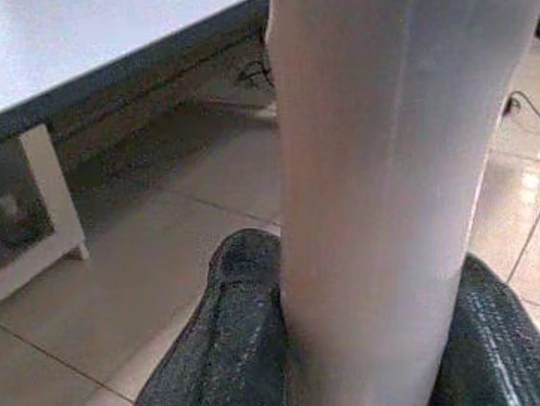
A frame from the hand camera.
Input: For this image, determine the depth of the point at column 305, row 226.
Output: 6.3 cm
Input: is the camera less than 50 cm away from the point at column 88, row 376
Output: no
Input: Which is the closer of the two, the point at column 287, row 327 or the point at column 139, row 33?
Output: the point at column 287, row 327
